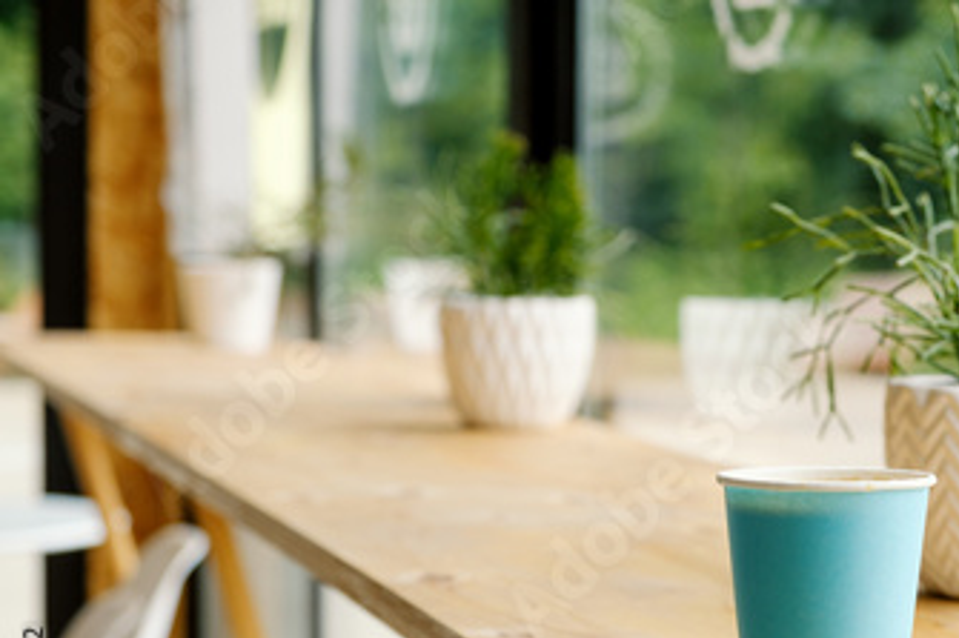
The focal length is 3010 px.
Is the blue paper cup at (x=825, y=596) or is the white planter with plant at (x=516, y=290) the farther one from the camera? Tell me briefly.
The white planter with plant, it's more distant.
How much distance separates the camera from the paper cup rim at (x=825, y=479) (m)? Tell me briefly.
1.25 metres, roughly.
Can you tell how far point (x=682, y=393) is from the camera (m)? Tell me briefly.
Its depth is about 2.35 metres.
At what distance from the camera does point (x=734, y=424) appear (m)? Tell me briefly.
I'd say 2.21 metres.
In this photo, does point (x=920, y=61) lie less than 2.5 metres from the point the shot was taken from? Reply YES or NO.
YES
How far from the camera would you say point (x=785, y=344) is (m)? Tell me briefly.
Maybe 2.12 metres.
